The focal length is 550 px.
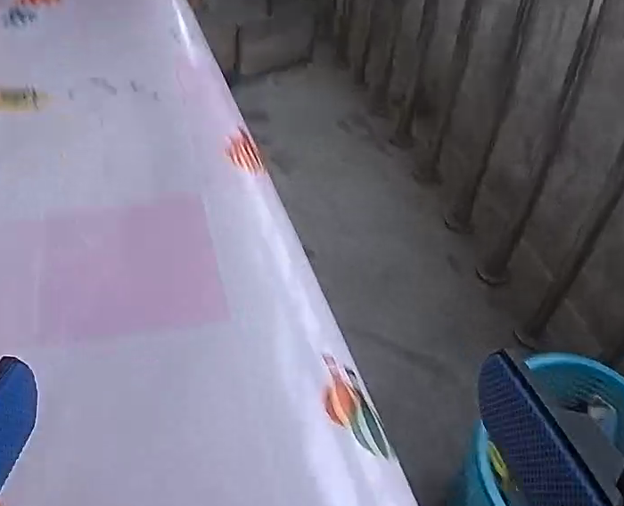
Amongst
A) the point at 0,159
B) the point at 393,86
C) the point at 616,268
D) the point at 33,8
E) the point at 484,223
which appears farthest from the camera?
the point at 393,86

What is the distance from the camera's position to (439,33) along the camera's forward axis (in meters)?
1.15

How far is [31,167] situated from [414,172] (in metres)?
1.01

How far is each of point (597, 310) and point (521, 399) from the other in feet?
3.03

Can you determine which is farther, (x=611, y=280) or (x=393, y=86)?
(x=393, y=86)

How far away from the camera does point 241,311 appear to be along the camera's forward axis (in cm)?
25.8

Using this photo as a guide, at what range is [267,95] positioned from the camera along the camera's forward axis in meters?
1.40

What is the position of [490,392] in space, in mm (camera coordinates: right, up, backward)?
(36, -28, -105)

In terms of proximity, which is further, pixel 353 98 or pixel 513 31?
pixel 353 98

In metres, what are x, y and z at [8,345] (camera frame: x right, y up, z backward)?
(-0.135, -0.044, -0.218)

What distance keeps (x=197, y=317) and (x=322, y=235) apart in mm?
797

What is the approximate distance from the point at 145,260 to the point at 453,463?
2.025 feet

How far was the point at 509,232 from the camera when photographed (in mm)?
963

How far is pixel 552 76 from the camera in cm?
88.0

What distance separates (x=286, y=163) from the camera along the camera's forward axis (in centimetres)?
119.3

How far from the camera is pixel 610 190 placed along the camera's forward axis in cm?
73.1

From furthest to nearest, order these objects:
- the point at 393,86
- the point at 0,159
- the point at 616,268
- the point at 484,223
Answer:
the point at 393,86
the point at 484,223
the point at 616,268
the point at 0,159

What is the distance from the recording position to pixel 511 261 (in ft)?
3.37

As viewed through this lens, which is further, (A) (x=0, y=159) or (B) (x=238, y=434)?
(A) (x=0, y=159)

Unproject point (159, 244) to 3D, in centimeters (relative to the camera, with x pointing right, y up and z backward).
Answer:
(-8.0, 0.4, -28.1)

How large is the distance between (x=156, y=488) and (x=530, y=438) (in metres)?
0.15

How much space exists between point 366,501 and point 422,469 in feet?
1.88

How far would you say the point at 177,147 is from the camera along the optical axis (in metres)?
0.35
